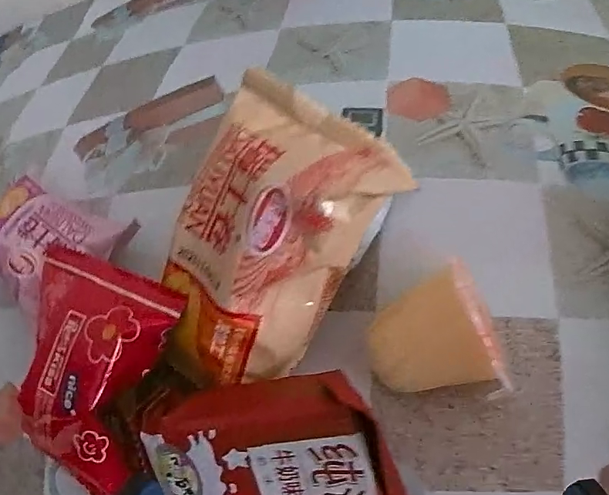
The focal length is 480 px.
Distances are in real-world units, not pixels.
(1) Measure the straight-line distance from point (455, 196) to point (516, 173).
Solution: My estimate is 30 millimeters.
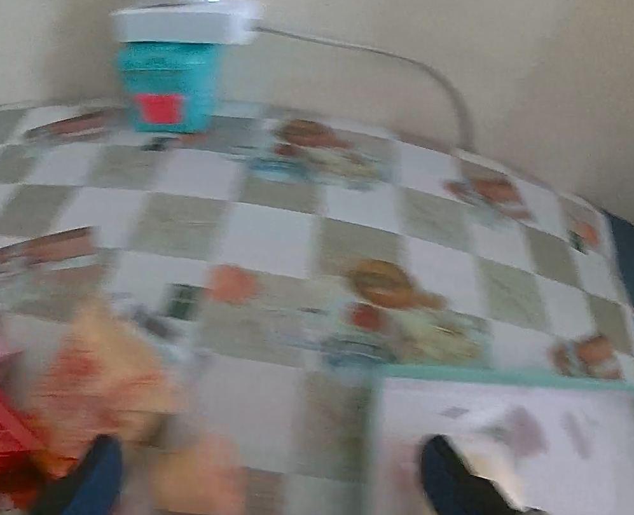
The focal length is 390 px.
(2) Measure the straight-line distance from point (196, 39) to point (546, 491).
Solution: My estimate is 417 millimeters.
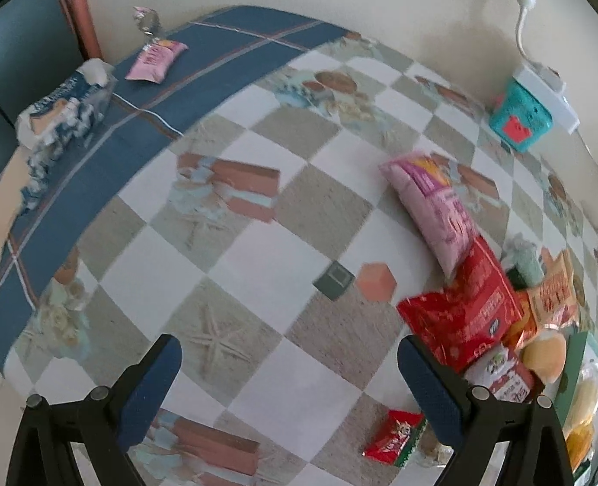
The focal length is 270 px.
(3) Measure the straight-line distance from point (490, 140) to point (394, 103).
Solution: My estimate is 154 millimeters.
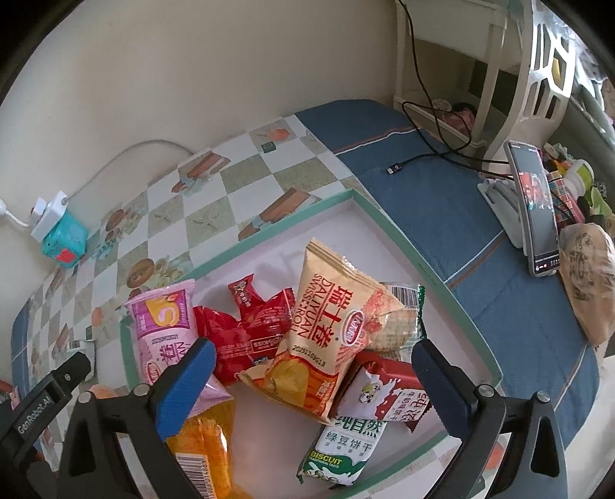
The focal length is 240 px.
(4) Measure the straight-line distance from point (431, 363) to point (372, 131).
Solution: My estimate is 364 millimeters.
